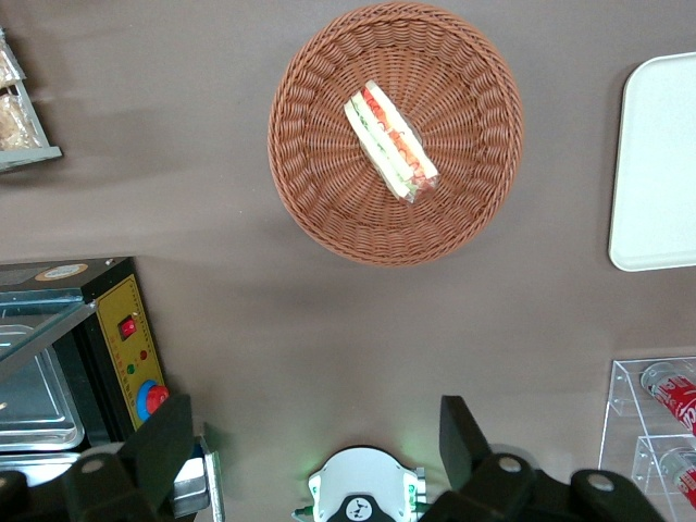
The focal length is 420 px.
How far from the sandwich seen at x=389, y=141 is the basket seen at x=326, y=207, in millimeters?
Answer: 137 millimeters.
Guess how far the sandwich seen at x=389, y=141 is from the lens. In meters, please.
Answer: 0.452 meters.
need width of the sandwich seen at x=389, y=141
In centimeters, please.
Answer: 5.3 centimeters.
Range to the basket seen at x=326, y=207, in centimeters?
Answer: 55.3 centimeters.
